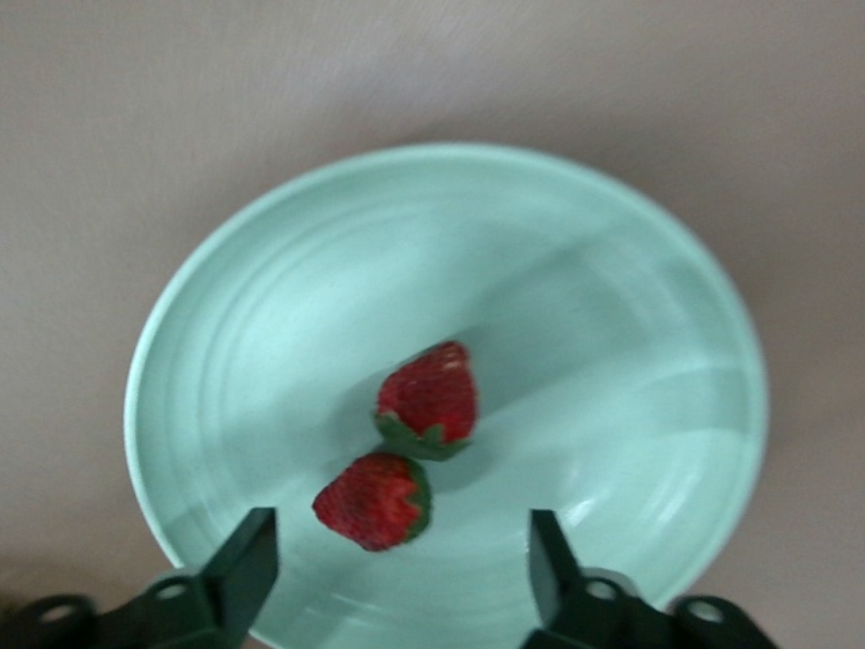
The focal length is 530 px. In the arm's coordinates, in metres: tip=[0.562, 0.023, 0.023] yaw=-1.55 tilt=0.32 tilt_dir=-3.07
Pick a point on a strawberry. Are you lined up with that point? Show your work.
Strawberry: pixel (376, 503)
Where the gripper would land: (404, 522)
Error right in the picture ≈ -0.008 m
Error up in the picture ≈ 0.006 m
Picture right, in the arm's axes = (cos(yaw), sin(yaw)) = (cos(-1.55), sin(-1.55)) = (0.021, -1.000)
Picture up, in the arm's axes = (-sin(yaw), cos(yaw)) = (1.000, 0.021)
Move = error right × picture right + error up × picture up = -0.008 × (0.021, -1.000) + 0.006 × (1.000, 0.021) = (0.006, 0.008) m
Target = tip + move = (0.562, 0.023) + (0.006, 0.008) = (0.568, 0.031) m
Length of the move = √(0.006² + 0.008²) = 0.010 m
Lined up (within 0.02 m)? 0.010 < 0.02, so yes
